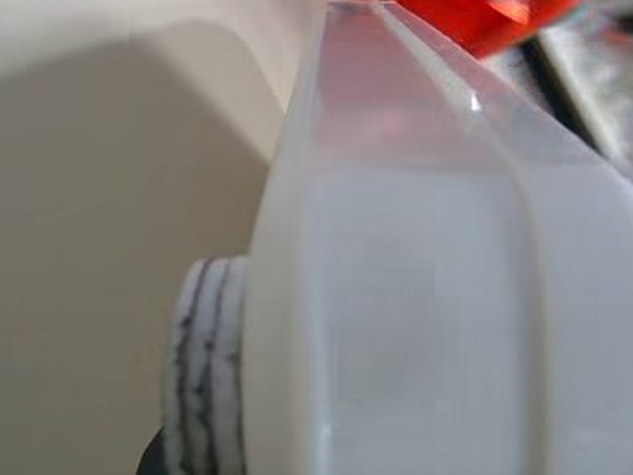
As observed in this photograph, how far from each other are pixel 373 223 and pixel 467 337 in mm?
14

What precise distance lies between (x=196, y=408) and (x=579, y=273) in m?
0.039

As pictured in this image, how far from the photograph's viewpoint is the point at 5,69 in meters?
0.141

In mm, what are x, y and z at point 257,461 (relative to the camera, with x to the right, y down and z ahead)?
(-5, 21, 57)

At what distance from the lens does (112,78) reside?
16.4cm

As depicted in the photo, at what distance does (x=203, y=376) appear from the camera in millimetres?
60

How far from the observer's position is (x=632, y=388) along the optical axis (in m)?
0.057

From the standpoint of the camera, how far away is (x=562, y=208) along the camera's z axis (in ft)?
0.207

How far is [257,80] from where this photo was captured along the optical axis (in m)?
0.216

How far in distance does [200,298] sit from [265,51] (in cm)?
18.2

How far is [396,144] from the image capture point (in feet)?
0.235

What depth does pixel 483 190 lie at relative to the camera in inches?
2.52

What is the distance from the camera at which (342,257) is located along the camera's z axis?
0.193 feet

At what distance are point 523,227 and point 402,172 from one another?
13 millimetres

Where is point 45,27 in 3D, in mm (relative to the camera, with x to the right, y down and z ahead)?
(-65, -50, 155)

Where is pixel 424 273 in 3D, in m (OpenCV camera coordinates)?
(0.010, 0.003, 0.058)
